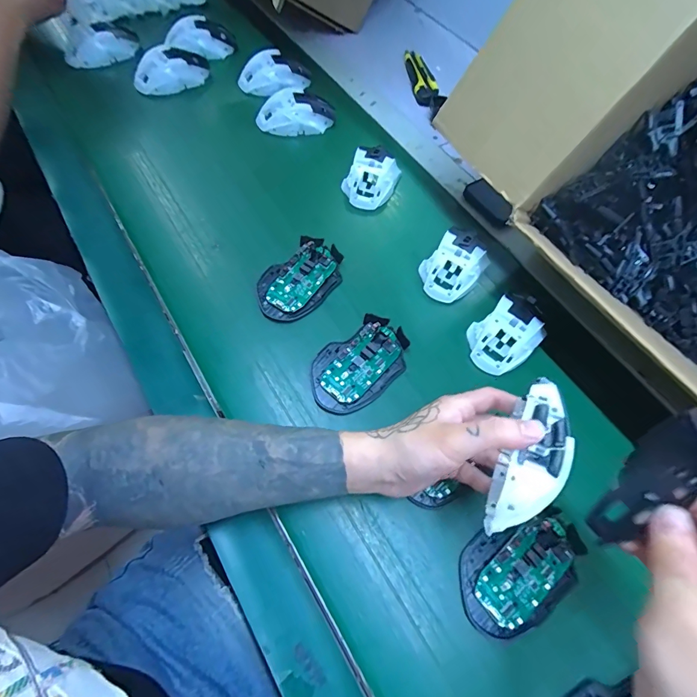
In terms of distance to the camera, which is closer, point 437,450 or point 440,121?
point 437,450

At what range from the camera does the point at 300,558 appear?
0.33 meters

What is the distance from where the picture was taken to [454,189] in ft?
1.76

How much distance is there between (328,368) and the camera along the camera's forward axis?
39.3cm

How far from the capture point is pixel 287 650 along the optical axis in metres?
0.29

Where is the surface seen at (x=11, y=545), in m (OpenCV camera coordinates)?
(-0.212, 0.124, 0.241)

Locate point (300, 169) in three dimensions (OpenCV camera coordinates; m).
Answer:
(-0.080, -0.298, 0.637)

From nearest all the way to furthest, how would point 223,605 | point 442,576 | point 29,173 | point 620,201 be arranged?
point 442,576
point 620,201
point 223,605
point 29,173

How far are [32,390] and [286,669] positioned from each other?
0.41 metres

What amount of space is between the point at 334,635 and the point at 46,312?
0.47 m

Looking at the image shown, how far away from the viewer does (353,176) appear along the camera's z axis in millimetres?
506

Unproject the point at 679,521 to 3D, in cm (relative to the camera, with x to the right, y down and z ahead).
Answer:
(18.8, 9.8, 21.8)

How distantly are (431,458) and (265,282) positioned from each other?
0.28 metres

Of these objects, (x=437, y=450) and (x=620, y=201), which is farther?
(x=620, y=201)

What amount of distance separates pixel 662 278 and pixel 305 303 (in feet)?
1.17

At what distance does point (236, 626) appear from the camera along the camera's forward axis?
419mm

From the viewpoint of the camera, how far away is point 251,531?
33.1 centimetres

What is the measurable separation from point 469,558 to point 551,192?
0.34m

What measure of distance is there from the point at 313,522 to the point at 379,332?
7.77 inches

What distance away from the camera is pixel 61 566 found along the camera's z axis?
2.780 feet

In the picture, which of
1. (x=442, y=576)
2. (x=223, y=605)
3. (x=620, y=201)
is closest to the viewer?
(x=442, y=576)

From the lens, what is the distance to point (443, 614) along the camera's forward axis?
31.5cm
